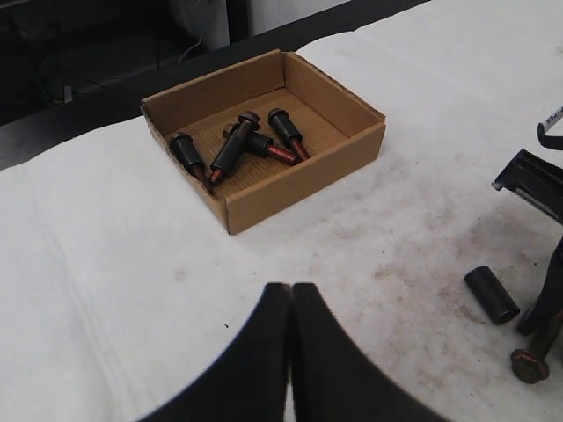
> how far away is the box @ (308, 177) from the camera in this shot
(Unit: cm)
~33.5 centimetres
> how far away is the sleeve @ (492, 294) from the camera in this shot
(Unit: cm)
~27.3 centimetres
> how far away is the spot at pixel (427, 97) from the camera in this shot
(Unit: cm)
~44.6 centimetres
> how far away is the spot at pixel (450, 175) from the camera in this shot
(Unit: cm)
~36.6 centimetres
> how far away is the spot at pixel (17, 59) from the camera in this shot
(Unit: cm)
~127.0 centimetres
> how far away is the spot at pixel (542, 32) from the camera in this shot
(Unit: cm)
~53.1 centimetres
